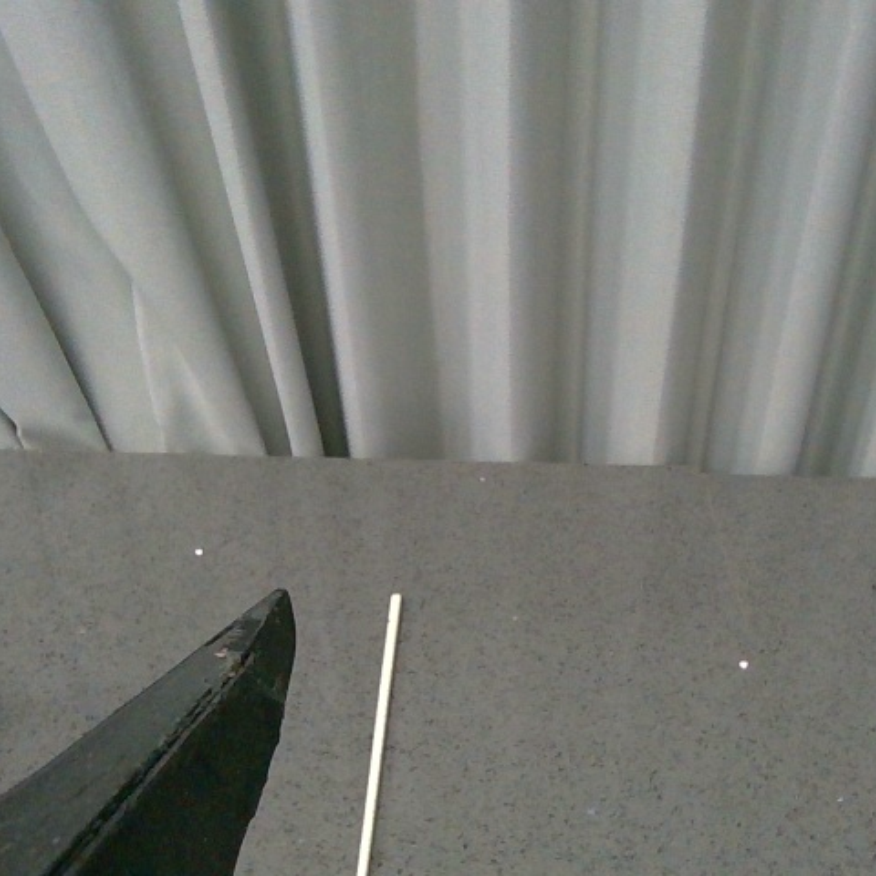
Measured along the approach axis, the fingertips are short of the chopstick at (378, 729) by 0.21m.
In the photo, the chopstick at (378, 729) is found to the left of the gripper.
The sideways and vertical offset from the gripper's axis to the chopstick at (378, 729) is 0.09m to the left and 0.28m down.
